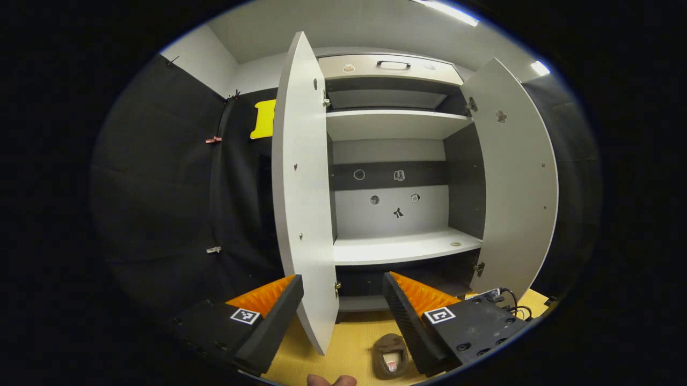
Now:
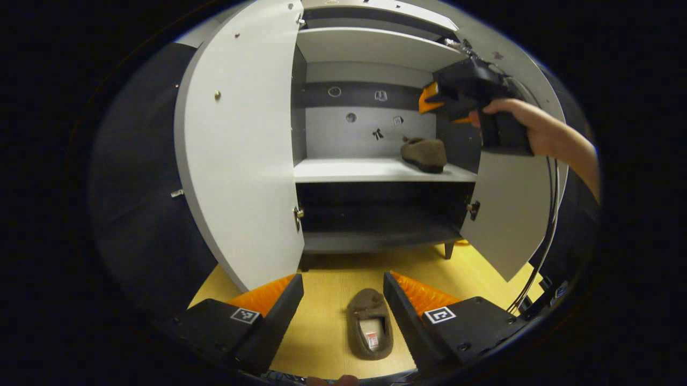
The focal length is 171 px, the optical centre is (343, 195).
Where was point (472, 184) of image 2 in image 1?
[478, 250]
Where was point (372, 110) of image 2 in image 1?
[392, 191]
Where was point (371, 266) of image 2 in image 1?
[394, 321]
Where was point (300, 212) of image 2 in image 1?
[338, 285]
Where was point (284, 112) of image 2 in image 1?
[327, 213]
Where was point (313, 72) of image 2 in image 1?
[339, 153]
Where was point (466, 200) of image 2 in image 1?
[473, 262]
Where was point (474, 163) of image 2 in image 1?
[479, 230]
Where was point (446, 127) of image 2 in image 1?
[457, 199]
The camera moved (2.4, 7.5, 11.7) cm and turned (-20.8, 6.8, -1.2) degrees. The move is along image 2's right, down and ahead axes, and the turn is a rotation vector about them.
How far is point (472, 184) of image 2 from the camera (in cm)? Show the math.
Same point in image 1: (478, 250)
Lens distortion: too large to triangulate
Estimated depth ≈ 36.4 cm
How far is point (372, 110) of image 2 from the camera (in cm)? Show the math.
Same point in image 1: (392, 191)
Lens distortion: too large to triangulate
Estimated depth ≈ 54.3 cm
